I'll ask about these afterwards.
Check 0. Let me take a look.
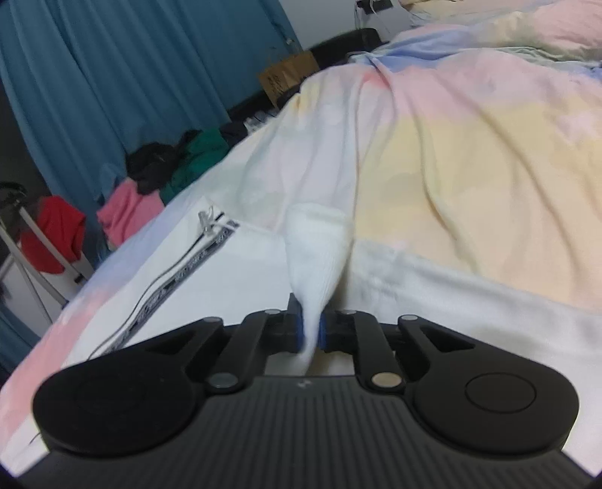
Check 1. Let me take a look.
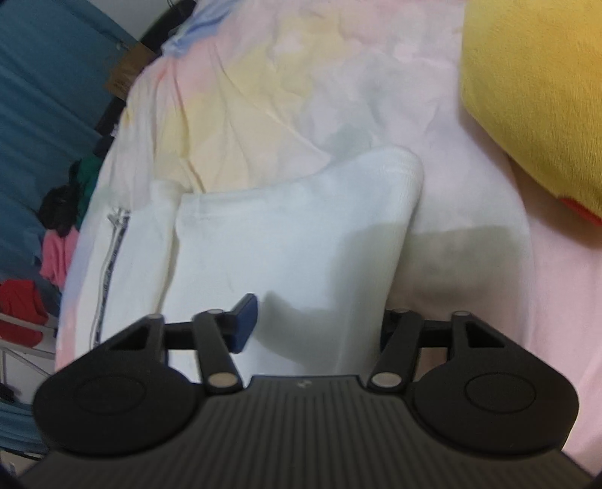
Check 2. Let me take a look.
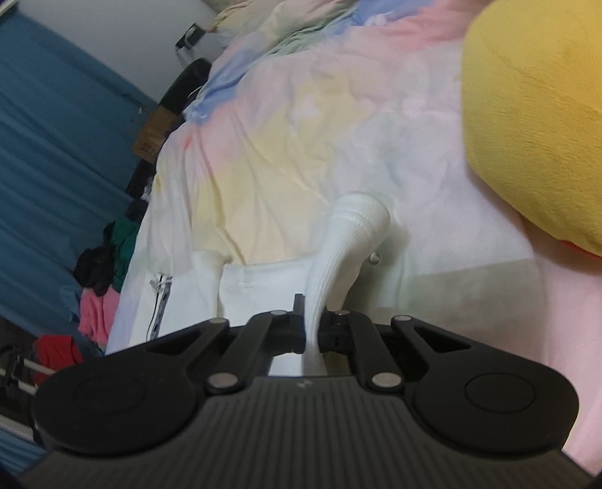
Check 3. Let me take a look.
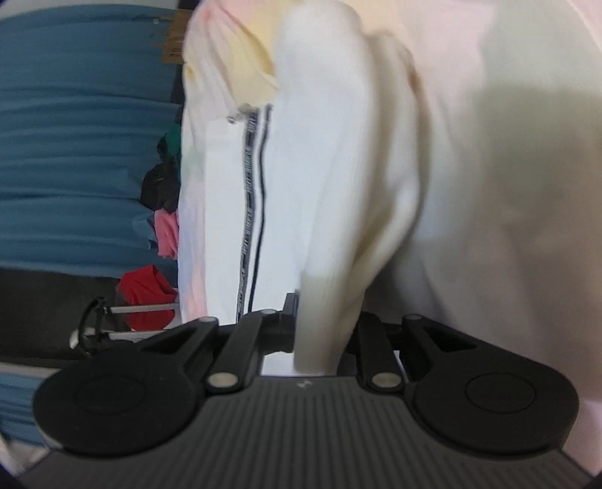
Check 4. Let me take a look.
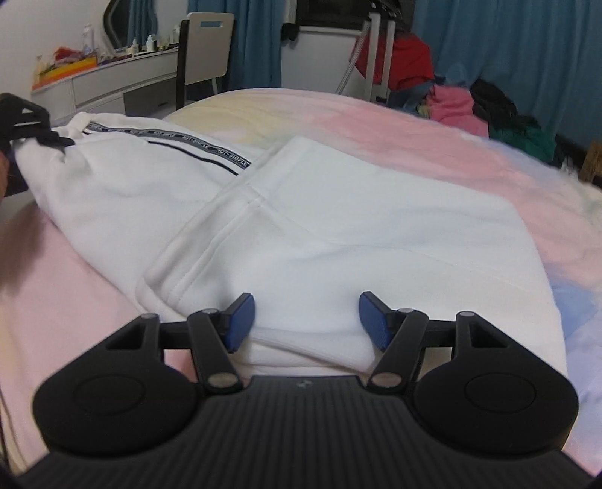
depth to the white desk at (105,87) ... 84.0 cm
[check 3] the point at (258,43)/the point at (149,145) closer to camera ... The point at (258,43)
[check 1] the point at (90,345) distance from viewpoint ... 29.7 cm
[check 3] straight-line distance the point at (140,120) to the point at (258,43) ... 143.6 cm
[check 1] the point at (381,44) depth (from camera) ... 21.7 cm
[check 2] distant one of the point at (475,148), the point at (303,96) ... The point at (303,96)
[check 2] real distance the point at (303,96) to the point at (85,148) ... 161.8 cm
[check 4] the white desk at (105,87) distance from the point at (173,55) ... 43.9 cm
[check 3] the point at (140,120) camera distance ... 127.6 cm
